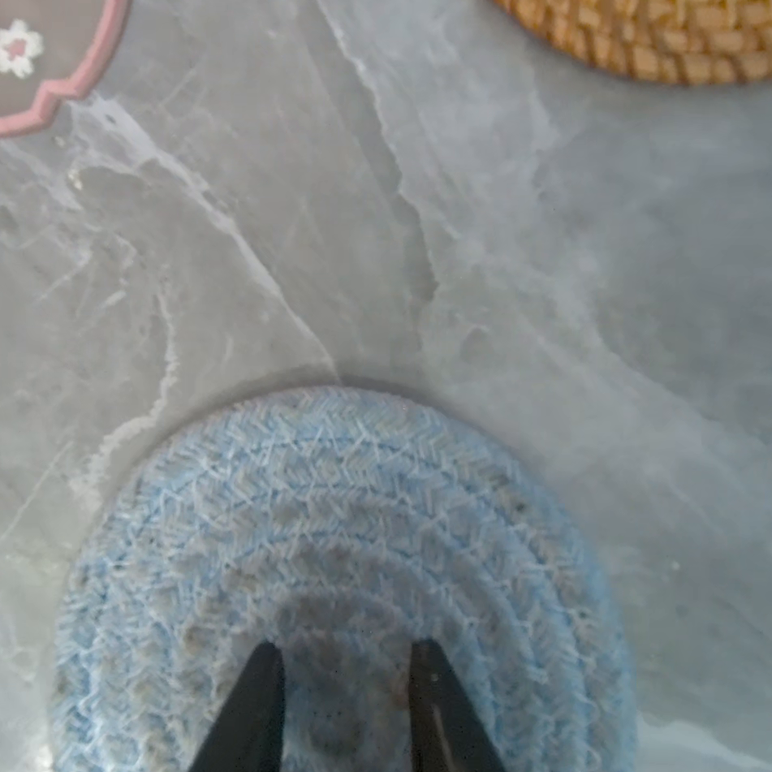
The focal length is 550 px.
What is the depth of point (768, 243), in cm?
10.1
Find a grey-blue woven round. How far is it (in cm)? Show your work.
Location: (328, 524)
Edge pixels: (58, 623), (622, 623)
Apparent span = 622 − 58 = 564 px
Actual span ≈ 10.4 cm
Distance = focal length × actual span ÷ apparent span = 550 × 10.4 ÷ 564 = 10.1 cm
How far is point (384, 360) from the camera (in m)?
0.10
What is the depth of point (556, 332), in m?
0.10
